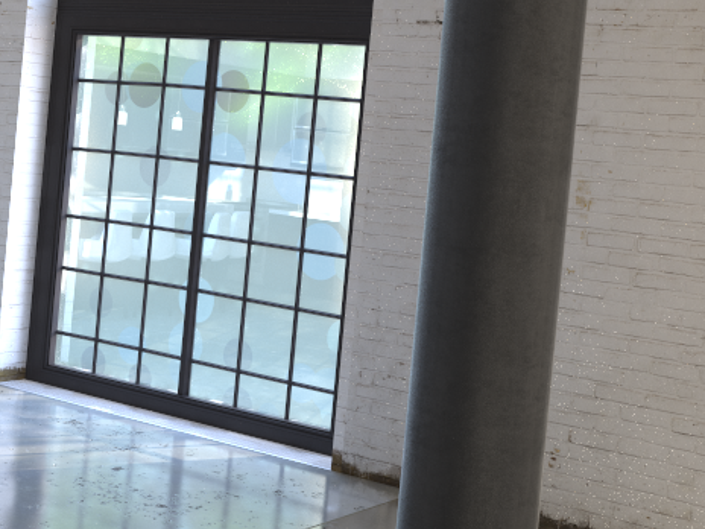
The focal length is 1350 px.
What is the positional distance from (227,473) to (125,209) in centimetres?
211

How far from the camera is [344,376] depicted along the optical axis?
6922 mm

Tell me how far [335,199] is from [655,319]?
197 cm

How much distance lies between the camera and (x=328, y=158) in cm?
732

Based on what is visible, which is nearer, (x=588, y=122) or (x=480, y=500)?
(x=480, y=500)

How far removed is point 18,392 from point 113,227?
114cm

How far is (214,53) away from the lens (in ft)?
25.2

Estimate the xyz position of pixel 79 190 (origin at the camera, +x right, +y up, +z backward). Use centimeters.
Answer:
(-170, 46, -828)

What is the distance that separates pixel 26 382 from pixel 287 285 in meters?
2.03

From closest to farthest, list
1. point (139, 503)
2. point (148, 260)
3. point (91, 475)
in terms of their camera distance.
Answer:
point (139, 503)
point (91, 475)
point (148, 260)

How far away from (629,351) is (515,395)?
1.31 meters

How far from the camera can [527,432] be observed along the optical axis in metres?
5.04

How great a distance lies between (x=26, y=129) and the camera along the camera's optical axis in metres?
8.20

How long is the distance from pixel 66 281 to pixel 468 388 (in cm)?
406

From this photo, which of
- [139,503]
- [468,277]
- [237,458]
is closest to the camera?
[468,277]

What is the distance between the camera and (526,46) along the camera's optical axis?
4.86m

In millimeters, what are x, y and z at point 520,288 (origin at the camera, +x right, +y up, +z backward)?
(602, -81, -4951)

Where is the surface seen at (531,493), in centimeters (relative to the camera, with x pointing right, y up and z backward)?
(65, -83, -510)

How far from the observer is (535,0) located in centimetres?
485

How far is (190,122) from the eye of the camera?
7.81 meters

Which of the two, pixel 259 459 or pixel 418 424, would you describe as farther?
pixel 259 459

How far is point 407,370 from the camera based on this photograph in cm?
673

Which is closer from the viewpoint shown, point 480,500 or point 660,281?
point 480,500
